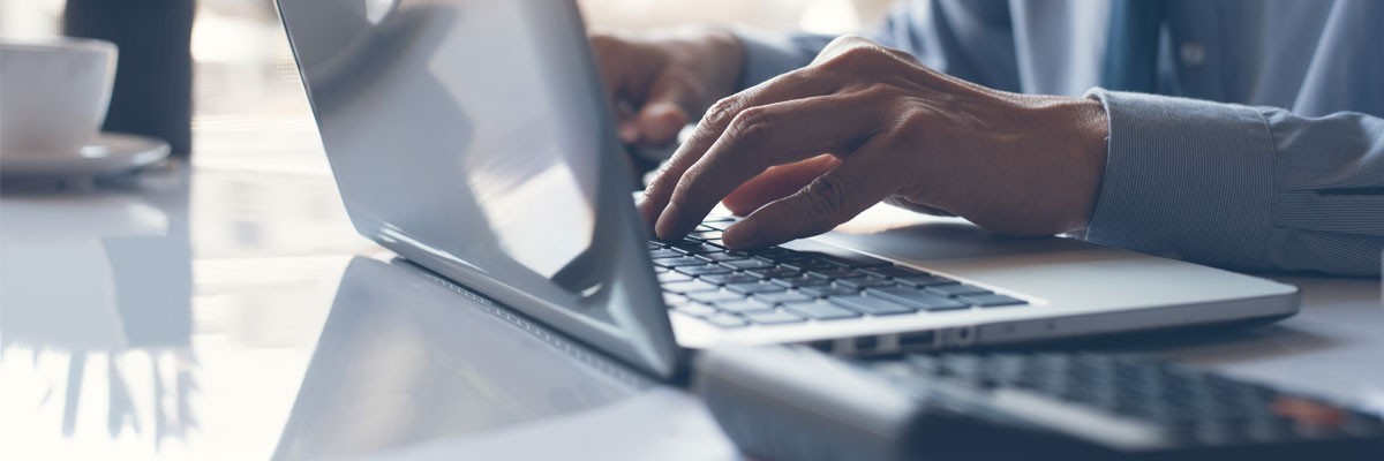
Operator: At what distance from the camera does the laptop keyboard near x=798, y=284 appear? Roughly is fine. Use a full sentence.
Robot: From the viewpoint of this photo, the laptop keyboard near x=798, y=284 is 0.70 m away.
